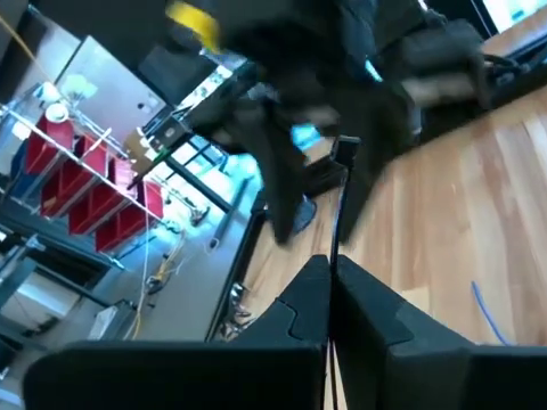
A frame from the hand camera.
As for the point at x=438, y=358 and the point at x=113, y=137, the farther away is the point at x=113, y=137.
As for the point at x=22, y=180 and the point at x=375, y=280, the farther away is the point at x=22, y=180.
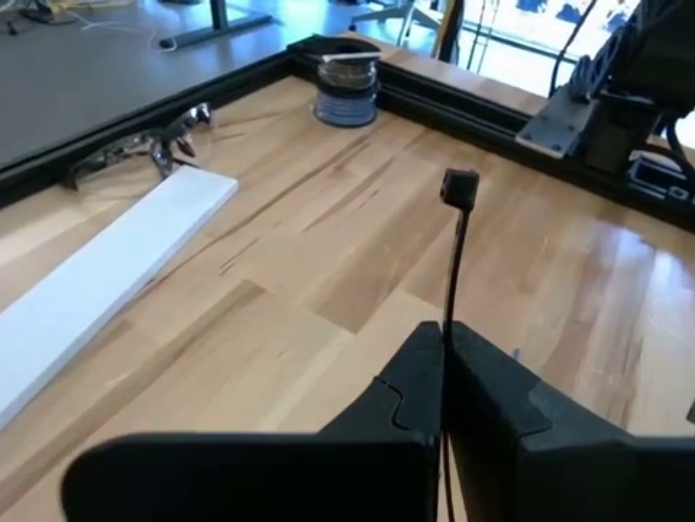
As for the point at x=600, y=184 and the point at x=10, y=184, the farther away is the point at x=600, y=184.
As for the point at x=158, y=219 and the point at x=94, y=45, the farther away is the point at x=94, y=45.
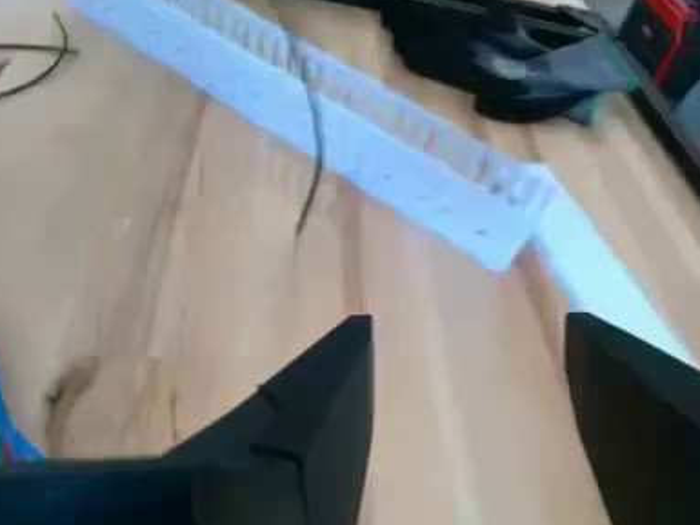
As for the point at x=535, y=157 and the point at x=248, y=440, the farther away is the point at x=535, y=157.
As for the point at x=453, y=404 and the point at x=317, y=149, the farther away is the point at x=317, y=149.
